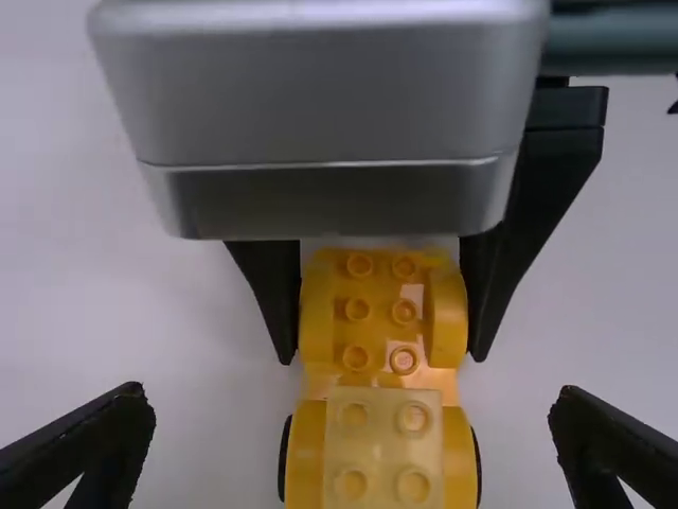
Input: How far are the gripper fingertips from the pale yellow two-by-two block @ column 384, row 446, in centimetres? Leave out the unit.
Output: 2.6
